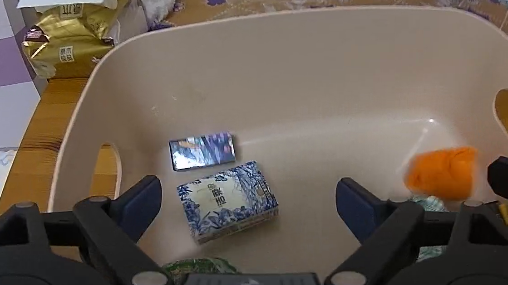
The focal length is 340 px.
Operator: In standard image coordinates, where y grows downward, which of the gold packet at pixel <71, 35> or the blue-and-white tissue pack has the larger y value?
Robot: The blue-and-white tissue pack.
Operator: In a mirror-image copy of this picture, where would the blue-and-white tissue pack be relative to the orange toy: left or right?
Robot: Right.
Operator: Would the gold packet at pixel <71, 35> take up more of the picture if it were relocated to the orange toy's position?
Robot: Yes.
Operator: After a 180-degree roll of the camera about its lens axis, is the blue-and-white tissue pack pictured to the left or right of the orange toy?
Robot: Right.
Operator: If a hook dragged the gold packet at pixel <71, 35> horizontally until it reached the nearer side edge of the picture, would it move right or left?
Robot: Left.
Operator: With pixel rows counted downward from the top edge, which has the smaller row number, the orange toy or the gold packet at pixel <71, 35>?
Robot: The gold packet.
